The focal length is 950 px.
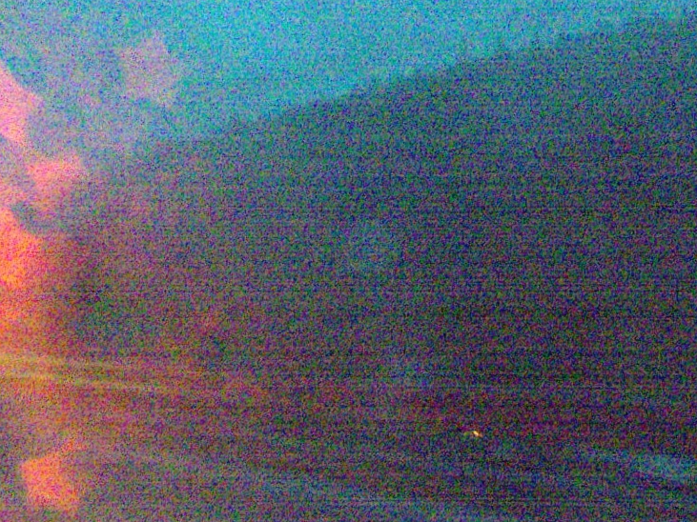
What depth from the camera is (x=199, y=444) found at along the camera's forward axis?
23.3 metres

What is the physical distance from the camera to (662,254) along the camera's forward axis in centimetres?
5173

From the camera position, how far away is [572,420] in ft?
82.6

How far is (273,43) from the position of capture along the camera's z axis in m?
2.25

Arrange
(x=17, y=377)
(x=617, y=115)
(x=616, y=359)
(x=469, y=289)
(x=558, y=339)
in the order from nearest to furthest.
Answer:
(x=17, y=377)
(x=616, y=359)
(x=558, y=339)
(x=469, y=289)
(x=617, y=115)

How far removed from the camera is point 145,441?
24239mm

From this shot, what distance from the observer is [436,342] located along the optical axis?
27410mm

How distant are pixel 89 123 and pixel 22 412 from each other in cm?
1047

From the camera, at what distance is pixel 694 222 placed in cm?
6201

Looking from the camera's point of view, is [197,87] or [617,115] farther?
[617,115]

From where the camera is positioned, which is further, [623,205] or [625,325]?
[623,205]

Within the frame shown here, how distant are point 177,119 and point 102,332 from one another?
39.2 m

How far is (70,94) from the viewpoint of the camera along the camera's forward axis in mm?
3374

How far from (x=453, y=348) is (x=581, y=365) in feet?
14.2

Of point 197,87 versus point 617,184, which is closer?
point 197,87

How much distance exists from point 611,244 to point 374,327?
30611 mm

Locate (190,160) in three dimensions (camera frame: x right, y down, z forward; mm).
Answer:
(-486, -303, 3026)

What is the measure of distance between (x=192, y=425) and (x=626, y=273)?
33111 millimetres

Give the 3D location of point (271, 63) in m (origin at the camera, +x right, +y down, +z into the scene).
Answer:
(-0.20, -0.52, 2.63)

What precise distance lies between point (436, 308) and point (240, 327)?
38.2 ft

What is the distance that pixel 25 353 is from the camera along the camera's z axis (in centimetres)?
1193

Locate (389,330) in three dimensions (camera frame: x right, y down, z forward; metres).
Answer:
(1.43, 2.25, 31.86)

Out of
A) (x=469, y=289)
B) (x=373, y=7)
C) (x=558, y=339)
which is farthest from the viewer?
(x=469, y=289)
